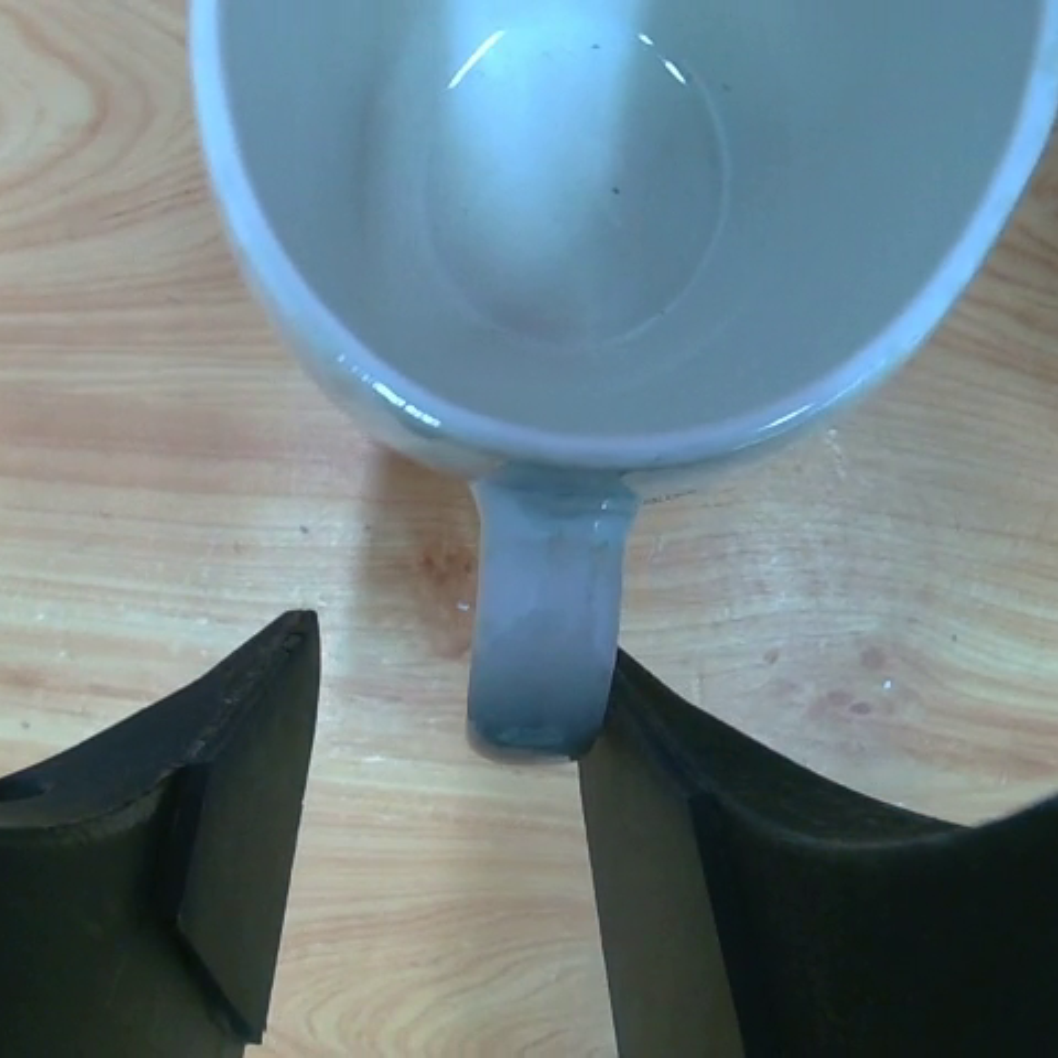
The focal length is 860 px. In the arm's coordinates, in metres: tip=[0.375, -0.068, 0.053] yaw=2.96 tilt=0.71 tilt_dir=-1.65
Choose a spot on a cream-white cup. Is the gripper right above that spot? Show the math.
Cream-white cup: at (631, 199)
Where the gripper would land: (459, 594)
Error right in the image ≈ 0.031 m
Error up in the image ≈ 0.078 m
Image right, in the arm's axes = (cos(yaw), sin(yaw)) = (cos(2.96), sin(2.96)) = (-0.984, 0.181)
Image up, in the arm's axes = (-sin(yaw), cos(yaw)) = (-0.181, -0.984)
Move = error right · image right + error up · image up = 0.031 · (-0.984, 0.181) + 0.078 · (-0.181, -0.984) = (-0.045, -0.071) m
Target = tip + move = (0.375, -0.068) + (-0.045, -0.071) = (0.330, -0.139) m
Length of the move = √((-0.045)² + (-0.071)²) = 0.084 m
Lined up (within 0.02 m)? 0.084 ≥ 0.02, so no
